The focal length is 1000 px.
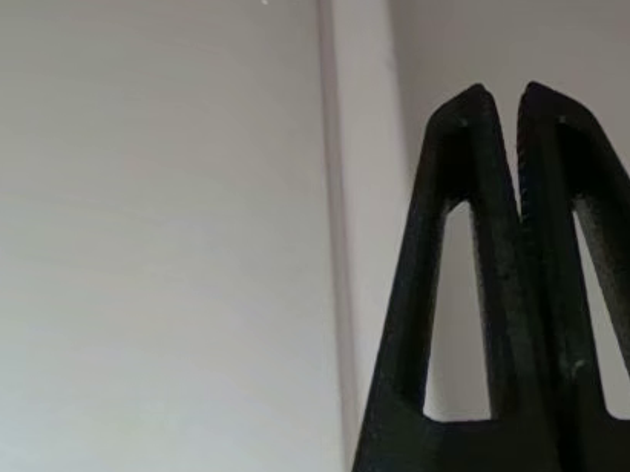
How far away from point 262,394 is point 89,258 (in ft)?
0.245

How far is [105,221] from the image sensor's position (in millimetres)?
329

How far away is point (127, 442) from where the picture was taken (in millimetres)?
284

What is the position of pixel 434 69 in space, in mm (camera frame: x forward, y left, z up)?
(331, -41, 56)

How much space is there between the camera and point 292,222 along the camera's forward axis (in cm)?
31.9

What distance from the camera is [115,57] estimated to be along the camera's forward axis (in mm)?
369

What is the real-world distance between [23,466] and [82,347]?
37 millimetres

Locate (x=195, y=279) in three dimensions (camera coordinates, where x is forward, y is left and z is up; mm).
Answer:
(312, 35, -13)

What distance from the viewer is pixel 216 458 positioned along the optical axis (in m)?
0.278

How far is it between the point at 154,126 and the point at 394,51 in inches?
3.99

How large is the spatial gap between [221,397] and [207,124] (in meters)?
0.102

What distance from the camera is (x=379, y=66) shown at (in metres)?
0.278

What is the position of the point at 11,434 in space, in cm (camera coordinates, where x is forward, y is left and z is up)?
(29.0, 8.3, -5.4)

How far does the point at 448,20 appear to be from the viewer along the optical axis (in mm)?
352

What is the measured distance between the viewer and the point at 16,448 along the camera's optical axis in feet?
0.943

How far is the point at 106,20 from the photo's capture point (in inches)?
14.97
